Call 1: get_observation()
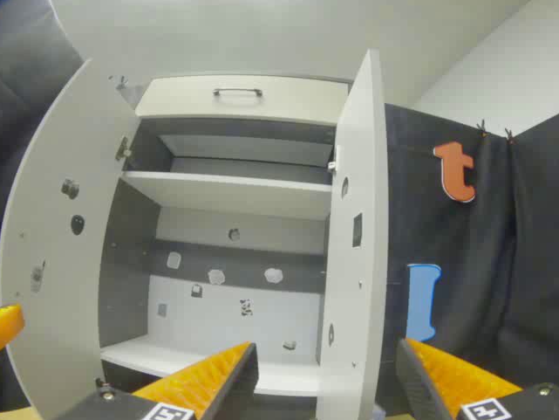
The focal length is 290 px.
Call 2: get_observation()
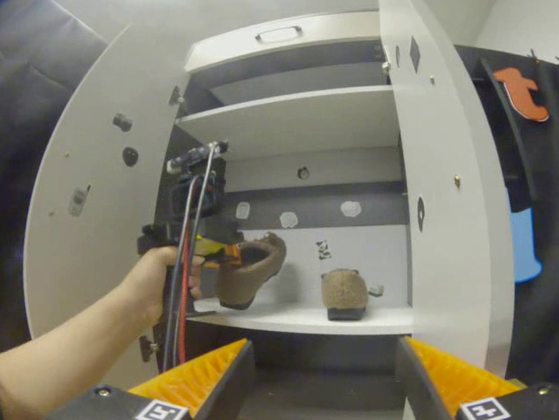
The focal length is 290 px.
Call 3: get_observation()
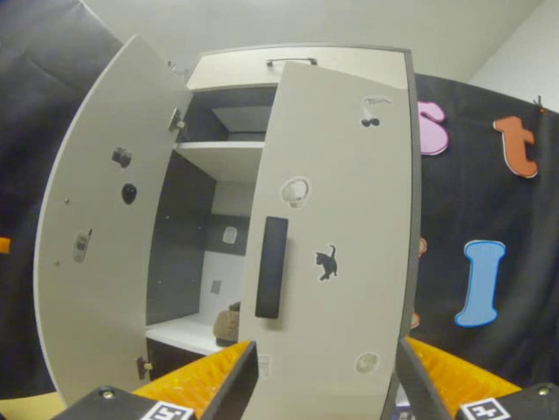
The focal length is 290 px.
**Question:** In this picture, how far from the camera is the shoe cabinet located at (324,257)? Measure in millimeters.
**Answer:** 392 mm

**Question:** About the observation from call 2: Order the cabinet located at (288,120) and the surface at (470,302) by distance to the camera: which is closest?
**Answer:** the surface at (470,302)

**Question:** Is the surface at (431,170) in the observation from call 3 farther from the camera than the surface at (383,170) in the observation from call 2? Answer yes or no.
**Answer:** yes

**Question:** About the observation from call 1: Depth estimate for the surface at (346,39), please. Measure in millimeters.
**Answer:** 1615 mm

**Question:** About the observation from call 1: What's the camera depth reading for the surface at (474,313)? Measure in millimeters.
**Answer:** 736 mm

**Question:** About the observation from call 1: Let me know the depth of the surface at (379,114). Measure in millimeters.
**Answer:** 293 mm

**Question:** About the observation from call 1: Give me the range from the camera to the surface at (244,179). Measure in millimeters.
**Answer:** 569 mm

